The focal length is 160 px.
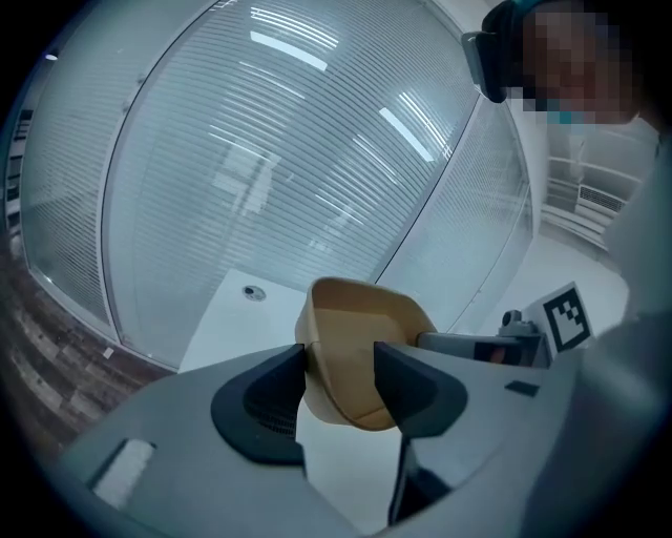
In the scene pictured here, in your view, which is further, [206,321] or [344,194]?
[344,194]

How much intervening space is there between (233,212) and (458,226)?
95.5 centimetres

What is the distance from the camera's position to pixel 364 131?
39.7 centimetres

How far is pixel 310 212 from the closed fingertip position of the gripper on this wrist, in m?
0.42

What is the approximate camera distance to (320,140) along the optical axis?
1.239ft

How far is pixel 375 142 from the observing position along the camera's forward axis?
0.42 meters

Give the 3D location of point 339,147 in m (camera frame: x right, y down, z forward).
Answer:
(0.008, -0.356, 0.401)

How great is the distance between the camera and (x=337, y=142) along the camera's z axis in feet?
1.29

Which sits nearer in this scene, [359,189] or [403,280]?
[359,189]

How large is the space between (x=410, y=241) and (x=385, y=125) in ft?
1.44

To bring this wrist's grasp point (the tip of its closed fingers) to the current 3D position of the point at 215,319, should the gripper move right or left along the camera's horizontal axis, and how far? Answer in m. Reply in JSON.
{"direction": "left", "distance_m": 0.242}

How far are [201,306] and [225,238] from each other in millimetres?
274

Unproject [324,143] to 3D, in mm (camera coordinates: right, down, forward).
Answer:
(-35, -358, 385)

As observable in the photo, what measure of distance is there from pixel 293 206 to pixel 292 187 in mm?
54

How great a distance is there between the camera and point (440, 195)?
573mm

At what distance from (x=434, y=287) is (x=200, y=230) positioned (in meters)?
1.06

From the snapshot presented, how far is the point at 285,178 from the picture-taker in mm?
395

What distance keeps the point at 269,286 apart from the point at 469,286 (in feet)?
4.23

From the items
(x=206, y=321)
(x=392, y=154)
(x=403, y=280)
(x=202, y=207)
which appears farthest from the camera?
(x=403, y=280)

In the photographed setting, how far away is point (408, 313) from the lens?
15.3 cm

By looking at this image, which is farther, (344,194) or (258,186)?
(344,194)

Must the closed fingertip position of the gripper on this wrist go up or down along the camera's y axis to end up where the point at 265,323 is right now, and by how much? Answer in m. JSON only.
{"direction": "down", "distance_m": 0.070}

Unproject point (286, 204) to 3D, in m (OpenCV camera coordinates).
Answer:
(-0.147, -0.184, 0.427)

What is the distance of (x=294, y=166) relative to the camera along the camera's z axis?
0.39m

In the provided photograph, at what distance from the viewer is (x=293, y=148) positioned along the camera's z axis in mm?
367

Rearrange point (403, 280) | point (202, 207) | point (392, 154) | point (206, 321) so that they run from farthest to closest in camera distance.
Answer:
point (403, 280) > point (392, 154) > point (202, 207) > point (206, 321)

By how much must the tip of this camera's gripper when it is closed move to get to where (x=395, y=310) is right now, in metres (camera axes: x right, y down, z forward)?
(0.052, -0.010, 0.045)
